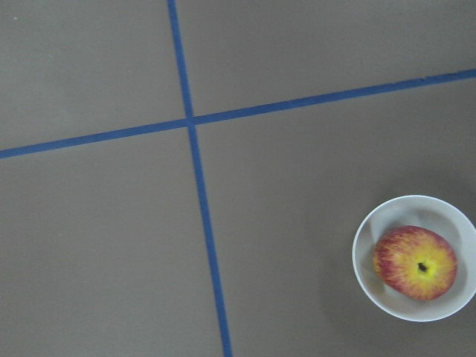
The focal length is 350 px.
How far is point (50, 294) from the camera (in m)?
0.412
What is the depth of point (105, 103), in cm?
42.2
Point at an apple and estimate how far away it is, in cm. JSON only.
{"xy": [415, 260], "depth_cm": 31.5}
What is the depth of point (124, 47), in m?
0.424
